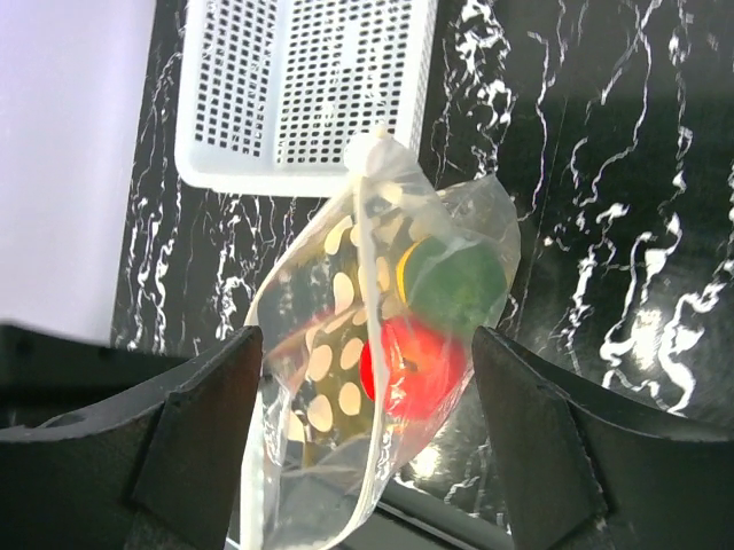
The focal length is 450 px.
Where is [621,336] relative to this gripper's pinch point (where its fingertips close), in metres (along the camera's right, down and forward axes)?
(0.198, 0.025, 0.202)

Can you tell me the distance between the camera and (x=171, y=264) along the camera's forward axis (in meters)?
0.615

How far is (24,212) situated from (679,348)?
2.492 feet

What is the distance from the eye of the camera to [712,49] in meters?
0.327

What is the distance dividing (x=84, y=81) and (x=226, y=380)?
0.699 m

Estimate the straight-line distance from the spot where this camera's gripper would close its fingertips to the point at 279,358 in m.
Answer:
0.076

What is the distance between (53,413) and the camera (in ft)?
0.481

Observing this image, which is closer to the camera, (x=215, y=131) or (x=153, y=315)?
(x=215, y=131)

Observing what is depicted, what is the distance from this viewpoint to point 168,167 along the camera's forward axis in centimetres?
62.3

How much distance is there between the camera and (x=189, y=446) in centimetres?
9.2

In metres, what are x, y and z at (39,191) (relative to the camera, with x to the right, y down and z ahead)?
(-0.453, -0.120, 0.606)

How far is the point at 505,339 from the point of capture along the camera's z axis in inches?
5.14

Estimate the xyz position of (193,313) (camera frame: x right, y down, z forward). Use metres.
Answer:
(-0.236, 0.044, 0.593)

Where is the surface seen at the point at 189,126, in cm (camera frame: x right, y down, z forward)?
(-18.5, -15.6, 45.3)

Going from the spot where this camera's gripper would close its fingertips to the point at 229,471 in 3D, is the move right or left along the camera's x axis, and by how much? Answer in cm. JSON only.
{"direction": "left", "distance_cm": 3.5}

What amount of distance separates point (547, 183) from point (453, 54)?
0.514 ft

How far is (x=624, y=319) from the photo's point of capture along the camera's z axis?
0.351 m

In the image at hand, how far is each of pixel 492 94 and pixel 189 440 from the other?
0.400 meters

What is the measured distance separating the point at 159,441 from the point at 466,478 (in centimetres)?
38.6

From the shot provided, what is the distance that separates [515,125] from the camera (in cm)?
39.4

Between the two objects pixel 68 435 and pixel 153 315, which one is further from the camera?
pixel 153 315

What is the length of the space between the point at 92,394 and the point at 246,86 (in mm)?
421

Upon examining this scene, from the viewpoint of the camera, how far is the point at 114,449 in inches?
2.57

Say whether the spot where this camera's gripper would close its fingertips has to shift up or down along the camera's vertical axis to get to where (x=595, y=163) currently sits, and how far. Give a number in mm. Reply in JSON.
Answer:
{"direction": "up", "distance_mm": 114}

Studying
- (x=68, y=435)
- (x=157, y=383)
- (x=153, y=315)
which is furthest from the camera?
(x=153, y=315)

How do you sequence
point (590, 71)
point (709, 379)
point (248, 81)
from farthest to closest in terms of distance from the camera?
1. point (248, 81)
2. point (590, 71)
3. point (709, 379)

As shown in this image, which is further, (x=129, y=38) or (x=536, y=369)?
(x=129, y=38)
